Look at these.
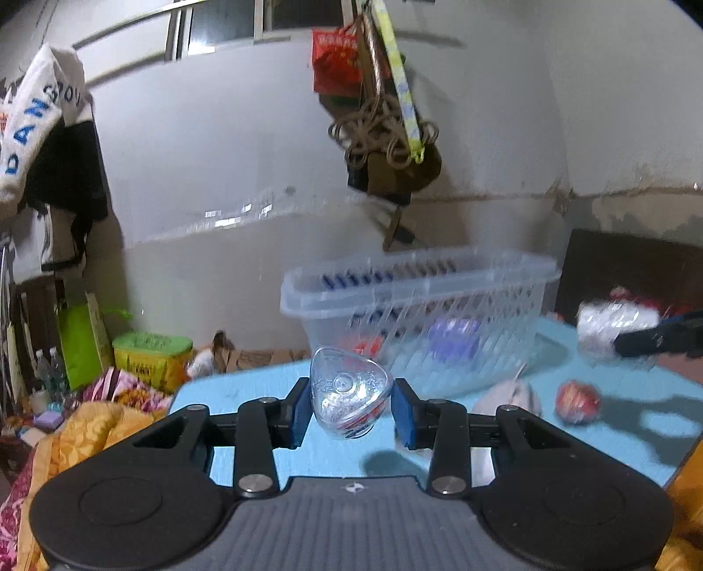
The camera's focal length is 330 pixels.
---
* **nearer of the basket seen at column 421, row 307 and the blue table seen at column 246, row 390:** the basket
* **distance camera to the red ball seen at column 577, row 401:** 227 millimeters
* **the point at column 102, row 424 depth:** 616 millimeters
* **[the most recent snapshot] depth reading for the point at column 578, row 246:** 1124 millimeters
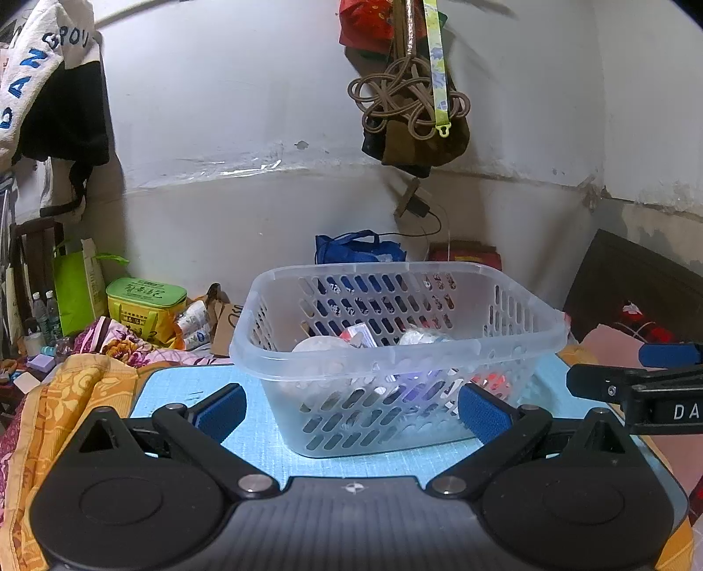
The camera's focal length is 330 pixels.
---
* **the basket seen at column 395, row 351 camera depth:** 214 millimeters
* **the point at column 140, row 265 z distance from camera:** 969 millimeters
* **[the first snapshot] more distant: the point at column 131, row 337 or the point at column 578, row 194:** the point at column 578, row 194
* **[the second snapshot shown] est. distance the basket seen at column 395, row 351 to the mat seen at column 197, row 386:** 273 millimeters
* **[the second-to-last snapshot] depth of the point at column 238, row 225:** 998 millimeters
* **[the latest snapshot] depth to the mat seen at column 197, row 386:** 365 millimeters
